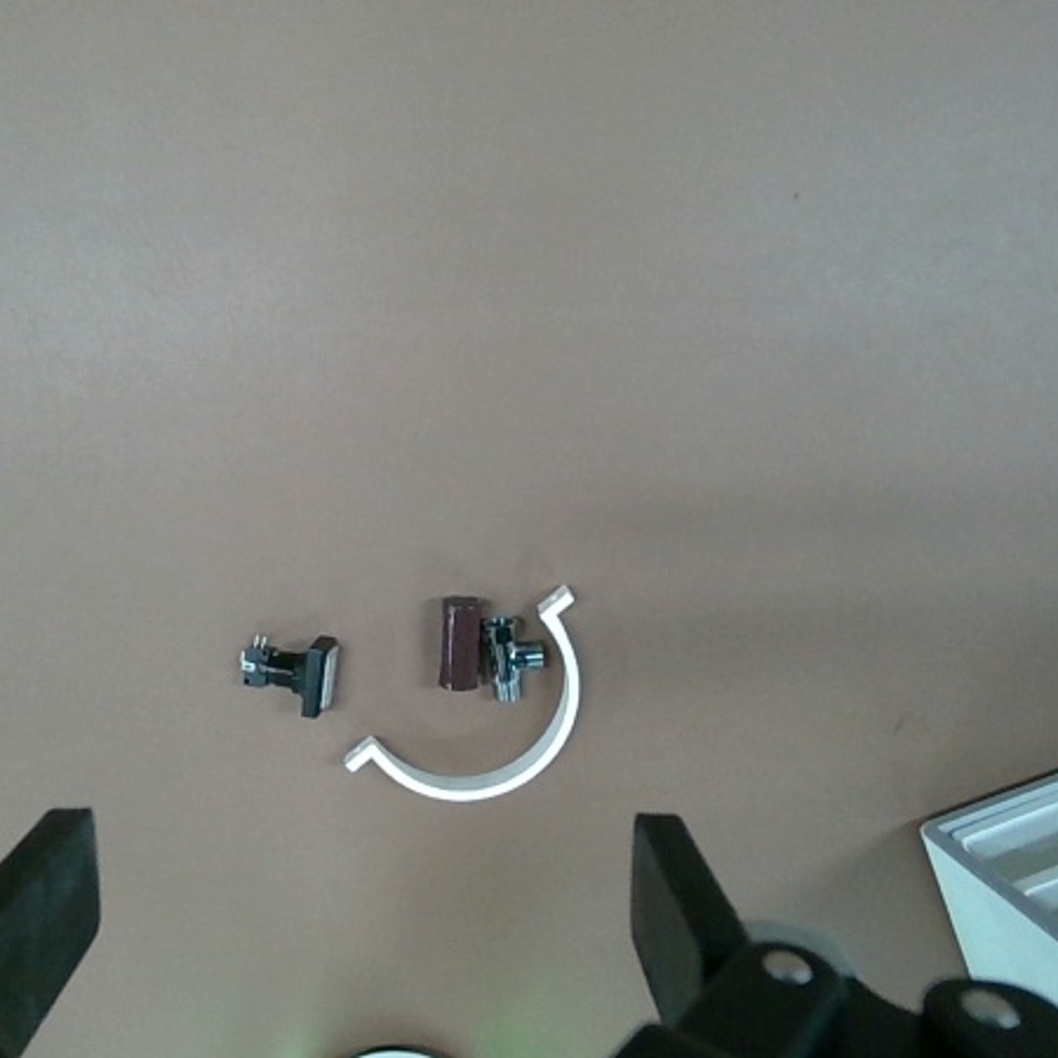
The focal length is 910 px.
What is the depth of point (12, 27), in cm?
58.1
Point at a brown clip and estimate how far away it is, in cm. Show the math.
Position in the image: (464, 643)
Edges: (460, 690), (464, 598)
Size in the image = √((464 − 460)² + (690 − 598)²) = 92 px
Physical size ≈ 6.4 cm
Depth = focal length × physical size / size in the image = 910 × 6.4 / 92 = 63.3 cm
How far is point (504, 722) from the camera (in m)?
0.66
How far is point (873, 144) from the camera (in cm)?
60.1
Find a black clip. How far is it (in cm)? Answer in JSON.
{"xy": [302, 668], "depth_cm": 62.5}
